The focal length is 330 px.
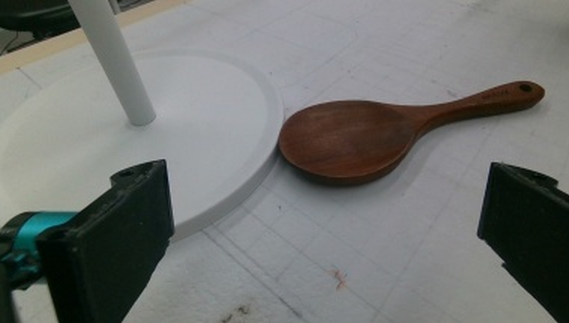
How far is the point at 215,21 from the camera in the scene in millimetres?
370

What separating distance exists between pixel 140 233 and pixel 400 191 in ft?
0.521

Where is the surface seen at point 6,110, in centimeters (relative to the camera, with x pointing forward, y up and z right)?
(27.2, 4.2, -22.8)

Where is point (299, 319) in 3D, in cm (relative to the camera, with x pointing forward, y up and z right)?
(15.0, -7.2, 0.7)

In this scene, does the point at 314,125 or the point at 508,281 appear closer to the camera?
the point at 508,281

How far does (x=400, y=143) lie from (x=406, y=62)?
0.127 m

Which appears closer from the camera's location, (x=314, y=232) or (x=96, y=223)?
(x=96, y=223)

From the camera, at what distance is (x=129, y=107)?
0.733ft

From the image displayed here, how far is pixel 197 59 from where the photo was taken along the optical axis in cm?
29.7

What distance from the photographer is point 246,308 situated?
0.506 ft

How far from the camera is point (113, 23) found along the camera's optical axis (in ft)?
0.618

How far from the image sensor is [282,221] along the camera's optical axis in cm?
18.6

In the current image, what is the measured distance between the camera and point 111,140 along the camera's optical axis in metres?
0.224

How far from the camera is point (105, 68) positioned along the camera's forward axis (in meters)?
0.203

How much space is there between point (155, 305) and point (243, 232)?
0.055m

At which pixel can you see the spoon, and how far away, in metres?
[380, 131], 0.218 metres

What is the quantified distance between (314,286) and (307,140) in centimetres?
9.4

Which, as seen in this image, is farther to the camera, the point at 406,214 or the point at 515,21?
the point at 515,21
